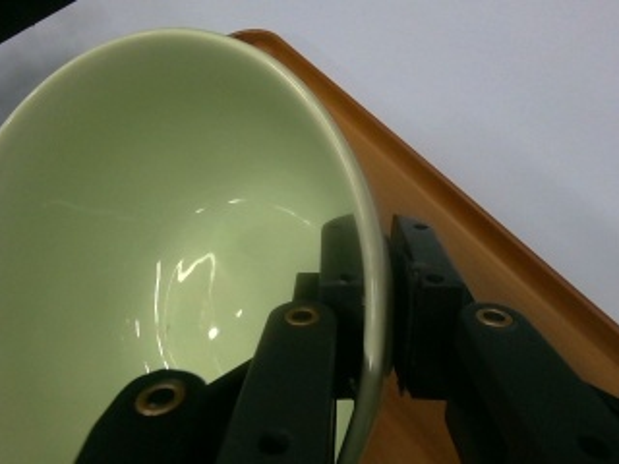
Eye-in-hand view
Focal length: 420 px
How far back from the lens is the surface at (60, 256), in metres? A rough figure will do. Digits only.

0.15

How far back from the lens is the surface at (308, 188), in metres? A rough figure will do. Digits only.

0.13

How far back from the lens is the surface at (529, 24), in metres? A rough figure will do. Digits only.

0.24

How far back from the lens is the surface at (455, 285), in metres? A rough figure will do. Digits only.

0.07

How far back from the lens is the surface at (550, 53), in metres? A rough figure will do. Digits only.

0.23

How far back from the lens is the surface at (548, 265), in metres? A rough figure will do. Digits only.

0.17

